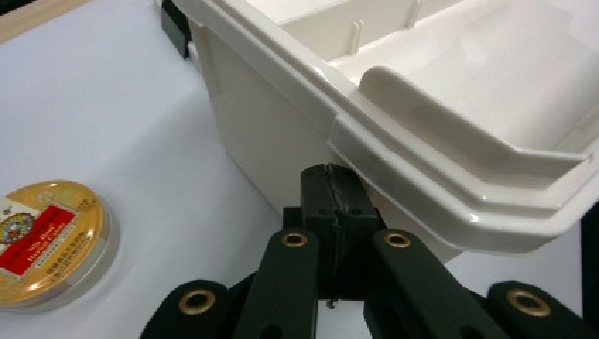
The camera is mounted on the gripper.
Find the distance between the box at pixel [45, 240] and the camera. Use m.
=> about 0.160 meters
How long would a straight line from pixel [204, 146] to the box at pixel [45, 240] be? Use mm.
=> about 111 millimeters
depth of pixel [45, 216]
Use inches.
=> about 6.6 inches
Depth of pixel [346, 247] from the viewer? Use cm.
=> about 7.7 centimeters
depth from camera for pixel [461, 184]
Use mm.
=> about 70 millimeters
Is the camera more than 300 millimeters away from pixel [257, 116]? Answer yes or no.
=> no
